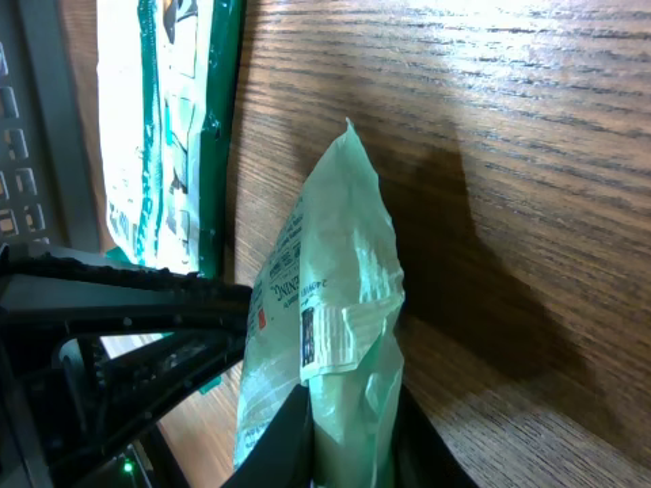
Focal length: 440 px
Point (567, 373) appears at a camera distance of 0.08 m.
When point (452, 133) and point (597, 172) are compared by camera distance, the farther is point (452, 133).
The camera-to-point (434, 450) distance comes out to 0.06 m.
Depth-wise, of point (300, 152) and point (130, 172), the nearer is point (300, 152).
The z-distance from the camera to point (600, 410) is 0.08 m.
